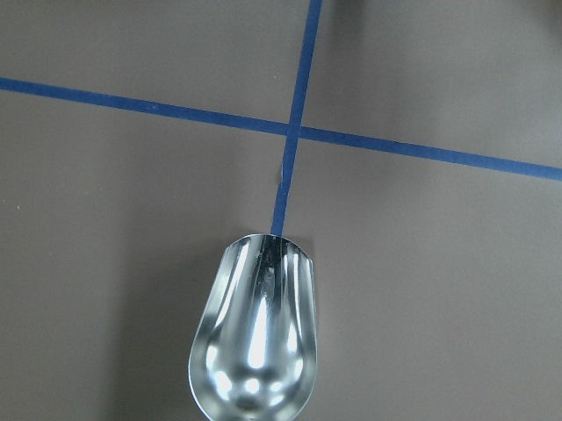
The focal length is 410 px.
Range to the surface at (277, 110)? 33.8 cm
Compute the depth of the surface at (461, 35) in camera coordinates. 33.6 cm
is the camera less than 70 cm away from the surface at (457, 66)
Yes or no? Yes
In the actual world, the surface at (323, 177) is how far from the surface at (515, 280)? 18.3 cm
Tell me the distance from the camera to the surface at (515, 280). 34.2 cm
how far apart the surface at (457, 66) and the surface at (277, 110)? 15.4 cm
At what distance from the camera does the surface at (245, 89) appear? 33.8 cm
